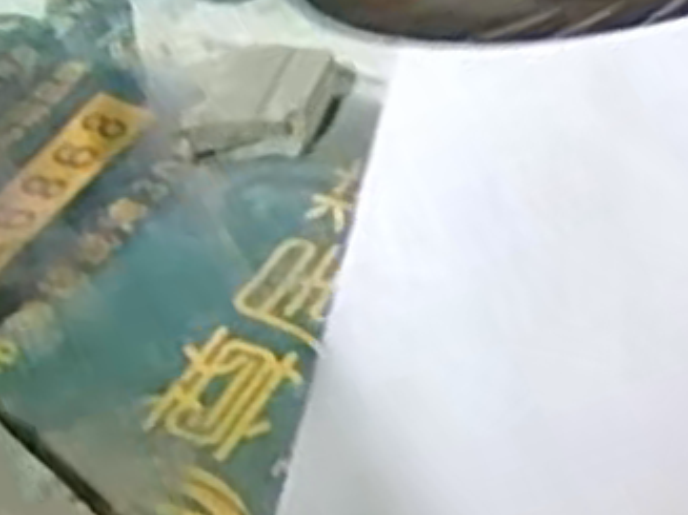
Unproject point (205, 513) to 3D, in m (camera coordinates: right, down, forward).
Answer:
(-0.094, 0.173, 1.046)

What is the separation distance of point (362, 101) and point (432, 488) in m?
0.646

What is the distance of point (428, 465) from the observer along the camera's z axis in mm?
791

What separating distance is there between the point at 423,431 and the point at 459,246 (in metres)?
0.099

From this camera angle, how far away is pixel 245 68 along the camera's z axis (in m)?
1.339

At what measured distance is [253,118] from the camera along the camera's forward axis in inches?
52.10

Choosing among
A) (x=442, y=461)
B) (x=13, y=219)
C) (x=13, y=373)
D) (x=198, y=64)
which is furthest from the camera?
(x=198, y=64)

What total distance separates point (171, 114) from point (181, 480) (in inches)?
16.34

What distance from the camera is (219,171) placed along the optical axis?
1.336 m

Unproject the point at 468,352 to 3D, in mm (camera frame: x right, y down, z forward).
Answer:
(61, 46, 769)

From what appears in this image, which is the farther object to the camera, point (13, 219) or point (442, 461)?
point (13, 219)

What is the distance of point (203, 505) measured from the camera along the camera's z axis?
3.455ft

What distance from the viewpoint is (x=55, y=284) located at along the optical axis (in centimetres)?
122.8

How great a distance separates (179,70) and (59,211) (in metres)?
0.202

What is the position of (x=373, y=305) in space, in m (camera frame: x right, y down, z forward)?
(0.015, 0.025, 0.815)

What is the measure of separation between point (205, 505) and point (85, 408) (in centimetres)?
14.6

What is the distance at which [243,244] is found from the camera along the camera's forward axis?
1.282 meters

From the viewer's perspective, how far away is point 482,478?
778mm

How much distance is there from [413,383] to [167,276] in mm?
490

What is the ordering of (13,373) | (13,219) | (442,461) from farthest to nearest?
(13,219), (13,373), (442,461)

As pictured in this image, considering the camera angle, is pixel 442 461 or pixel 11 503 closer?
pixel 442 461

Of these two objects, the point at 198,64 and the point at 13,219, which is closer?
the point at 13,219

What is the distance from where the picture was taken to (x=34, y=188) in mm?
1304
